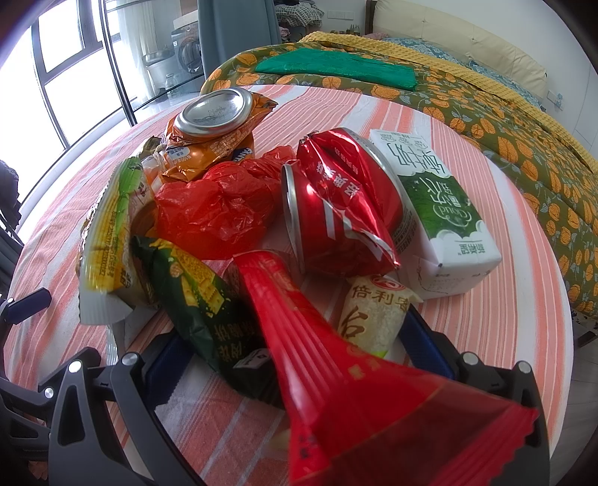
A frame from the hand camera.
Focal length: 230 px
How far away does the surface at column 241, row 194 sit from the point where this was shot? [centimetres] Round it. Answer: 11 centimetres
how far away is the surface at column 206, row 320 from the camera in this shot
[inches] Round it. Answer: 3 inches
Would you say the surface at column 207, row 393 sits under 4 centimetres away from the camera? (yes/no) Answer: no
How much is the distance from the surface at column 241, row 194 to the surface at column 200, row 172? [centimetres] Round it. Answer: 4 centimetres
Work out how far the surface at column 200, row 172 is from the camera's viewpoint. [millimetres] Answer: 126 millimetres
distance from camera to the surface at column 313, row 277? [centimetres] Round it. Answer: 12 centimetres
